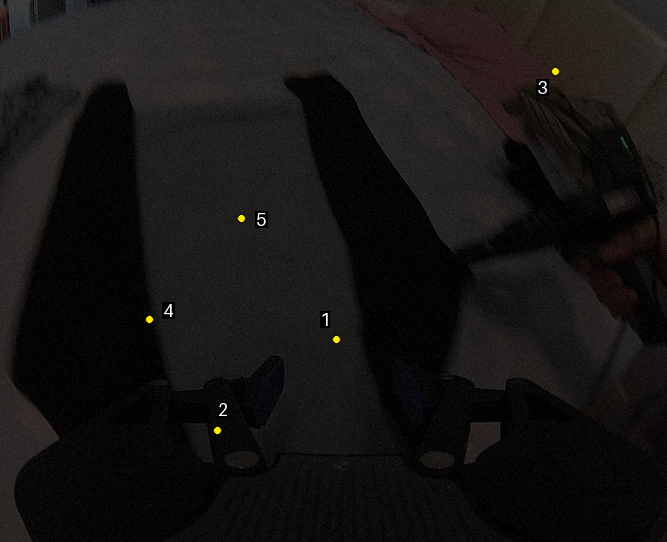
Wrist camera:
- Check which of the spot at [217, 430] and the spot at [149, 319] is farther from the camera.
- As for the spot at [217, 430] and the spot at [149, 319], the farther away is the spot at [149, 319].
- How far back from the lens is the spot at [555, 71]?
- The z-distance from the camera to the spot at [555, 71] is 77.3 centimeters.
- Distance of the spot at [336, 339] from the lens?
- The spot at [336, 339] has a depth from the camera of 24.9 centimeters.
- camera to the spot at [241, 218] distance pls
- Seen from the camera, the spot at [241, 218] lies at a depth of 28.7 centimeters.
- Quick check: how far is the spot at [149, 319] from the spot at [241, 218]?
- distance from the spot at [149, 319] to the spot at [241, 218] is roughly 12.2 centimeters
